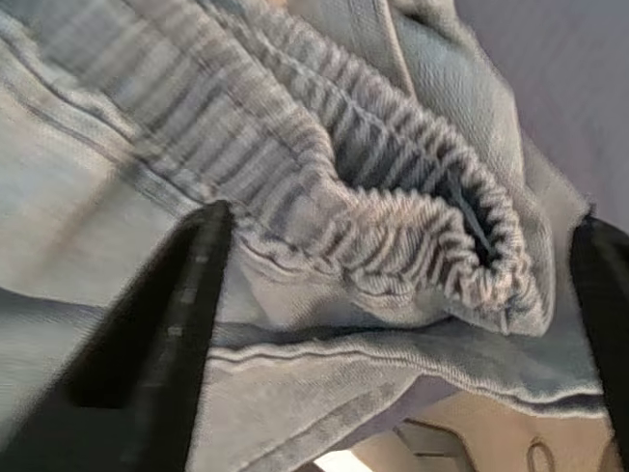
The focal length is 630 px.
**Question:** How far away does the surface at (574, 97) sit from the point where this was shot? Answer in centimeters. Roughly is fine. Say it as you would aloud.
**Answer:** Thirty centimetres.

**Question:** Depth reading at the surface at (356, 157)? Answer in centimeters. Roughly is fine. Say it as you would aloud.
**Answer:** Twenty-one centimetres.

**Question:** What distance is the surface at (442, 106) from the camera at? Answer in centimeters. Roughly is fine. Say it as you would aloud.
**Answer:** Twenty-four centimetres.

